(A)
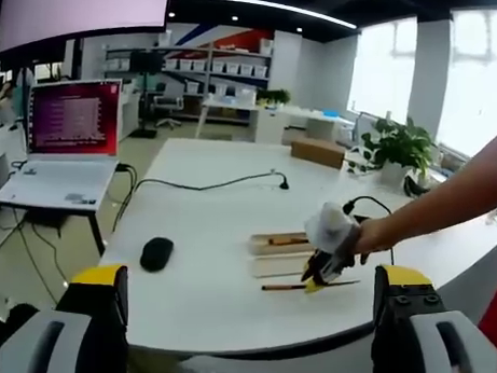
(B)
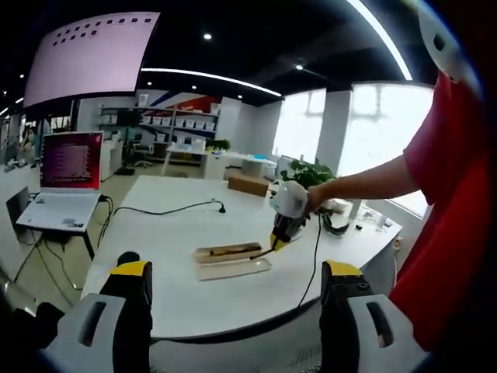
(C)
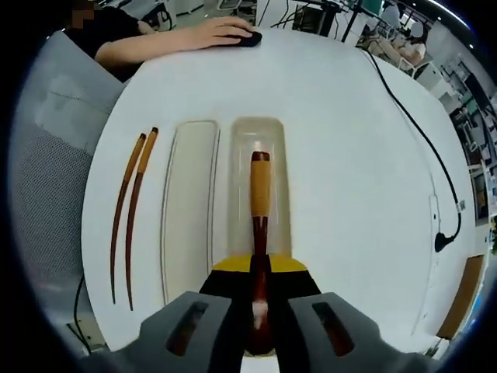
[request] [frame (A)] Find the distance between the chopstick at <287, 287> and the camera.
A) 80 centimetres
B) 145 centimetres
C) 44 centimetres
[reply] C
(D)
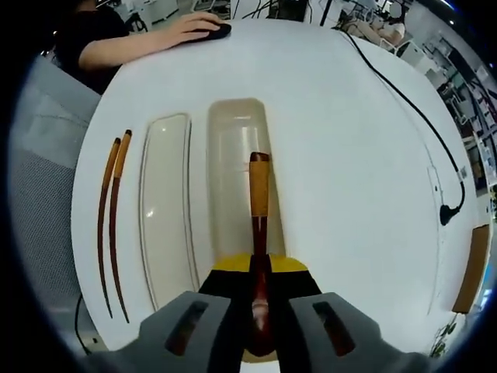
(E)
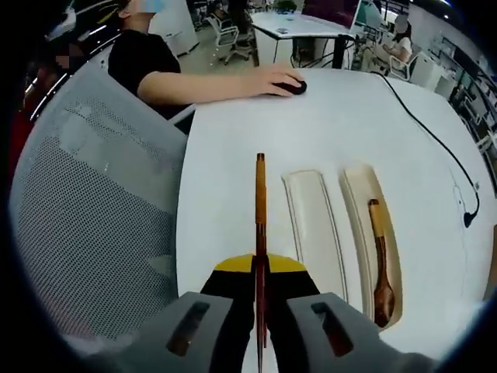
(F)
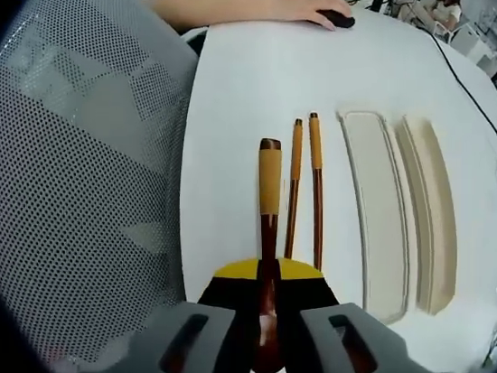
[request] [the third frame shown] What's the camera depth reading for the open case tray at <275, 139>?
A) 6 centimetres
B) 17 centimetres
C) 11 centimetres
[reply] B
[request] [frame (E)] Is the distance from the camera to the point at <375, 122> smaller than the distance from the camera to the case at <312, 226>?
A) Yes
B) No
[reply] B
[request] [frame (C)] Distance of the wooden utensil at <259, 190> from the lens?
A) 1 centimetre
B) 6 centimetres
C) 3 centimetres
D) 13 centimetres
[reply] D
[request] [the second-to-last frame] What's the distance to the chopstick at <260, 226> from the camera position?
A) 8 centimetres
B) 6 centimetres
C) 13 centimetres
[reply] C
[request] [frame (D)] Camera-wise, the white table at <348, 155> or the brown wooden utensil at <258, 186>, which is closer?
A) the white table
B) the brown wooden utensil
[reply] B
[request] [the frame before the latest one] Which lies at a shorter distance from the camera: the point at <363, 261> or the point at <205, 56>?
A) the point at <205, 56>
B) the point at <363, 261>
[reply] B
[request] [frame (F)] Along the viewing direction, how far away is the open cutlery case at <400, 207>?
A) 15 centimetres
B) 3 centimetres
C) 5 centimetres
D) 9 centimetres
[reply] A
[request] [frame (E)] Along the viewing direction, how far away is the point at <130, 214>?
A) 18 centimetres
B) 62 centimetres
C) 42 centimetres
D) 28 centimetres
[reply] A
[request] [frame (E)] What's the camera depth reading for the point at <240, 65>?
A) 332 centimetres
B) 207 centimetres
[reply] B
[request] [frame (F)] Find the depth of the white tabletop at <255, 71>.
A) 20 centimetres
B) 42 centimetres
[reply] A
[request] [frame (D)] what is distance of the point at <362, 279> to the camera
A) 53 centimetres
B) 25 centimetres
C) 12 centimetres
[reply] C
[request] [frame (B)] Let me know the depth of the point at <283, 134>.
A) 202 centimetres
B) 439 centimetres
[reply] B
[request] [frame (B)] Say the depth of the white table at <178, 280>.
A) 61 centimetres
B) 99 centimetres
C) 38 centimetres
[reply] C
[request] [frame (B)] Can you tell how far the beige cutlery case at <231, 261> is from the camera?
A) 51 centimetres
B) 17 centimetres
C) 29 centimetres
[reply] A
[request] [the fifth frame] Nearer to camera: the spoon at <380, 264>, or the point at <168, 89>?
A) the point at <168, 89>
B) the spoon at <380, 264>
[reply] B
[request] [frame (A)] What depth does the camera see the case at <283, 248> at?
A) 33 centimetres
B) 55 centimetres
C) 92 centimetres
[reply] B
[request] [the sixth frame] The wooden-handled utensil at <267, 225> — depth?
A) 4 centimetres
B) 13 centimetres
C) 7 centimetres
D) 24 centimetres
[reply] B
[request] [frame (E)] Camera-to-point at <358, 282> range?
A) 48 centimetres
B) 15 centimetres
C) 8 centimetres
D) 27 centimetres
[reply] B
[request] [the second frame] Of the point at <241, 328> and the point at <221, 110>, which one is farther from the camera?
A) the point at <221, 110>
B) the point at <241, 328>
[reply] A
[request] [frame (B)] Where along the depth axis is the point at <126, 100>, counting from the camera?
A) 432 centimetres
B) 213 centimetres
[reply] A
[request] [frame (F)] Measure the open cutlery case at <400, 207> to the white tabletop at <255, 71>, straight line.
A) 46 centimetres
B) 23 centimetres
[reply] B
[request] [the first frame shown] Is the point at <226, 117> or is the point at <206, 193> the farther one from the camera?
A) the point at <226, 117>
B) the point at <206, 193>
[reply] A
